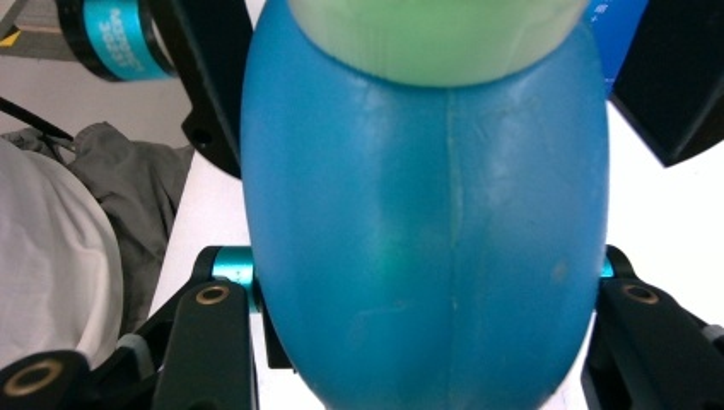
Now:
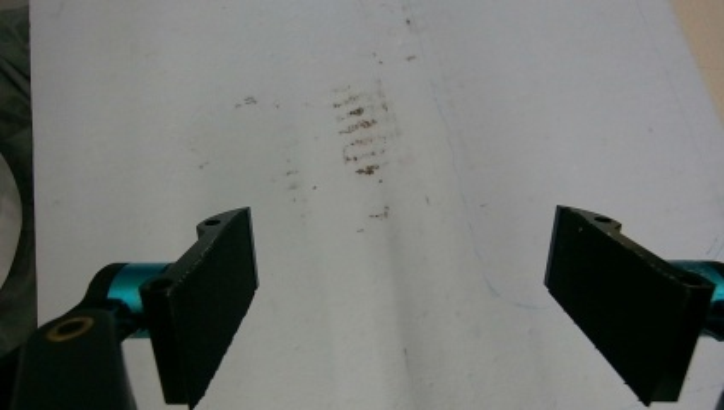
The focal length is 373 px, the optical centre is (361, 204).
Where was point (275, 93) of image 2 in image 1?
hidden
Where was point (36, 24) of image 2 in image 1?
[196, 168]
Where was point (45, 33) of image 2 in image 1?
[201, 177]
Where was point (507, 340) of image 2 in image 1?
out of view
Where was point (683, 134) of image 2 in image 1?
out of view
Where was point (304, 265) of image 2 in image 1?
out of view
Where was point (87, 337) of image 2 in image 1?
on the gripper
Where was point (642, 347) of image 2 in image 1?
on the gripper
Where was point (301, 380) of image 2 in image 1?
out of view
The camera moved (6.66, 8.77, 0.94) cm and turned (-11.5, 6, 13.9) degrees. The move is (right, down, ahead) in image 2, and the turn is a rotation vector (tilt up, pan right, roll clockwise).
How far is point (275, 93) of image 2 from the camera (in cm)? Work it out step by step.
Same point in image 1: hidden, so can't triangulate
Depth by eye ≈ 27.9 cm
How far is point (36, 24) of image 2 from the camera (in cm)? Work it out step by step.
Same point in image 1: (196, 168)
Lens distortion: small
Without the rotation = (196, 168) rotated by (11.5, -6, -13.9) degrees = (127, 137)
Parallax in y = 137 - 24 = 113 px
Pixels from centre = 137 - 204 = -67 px
Depth = (focal length * move down - pixels from centre * move ahead) / parallax = (373 * 8.77 - (-67) * 0.94) / 113 = (3271.21 - (-62.98)) / 113 = 3334.19 / 113 = 29.5 cm
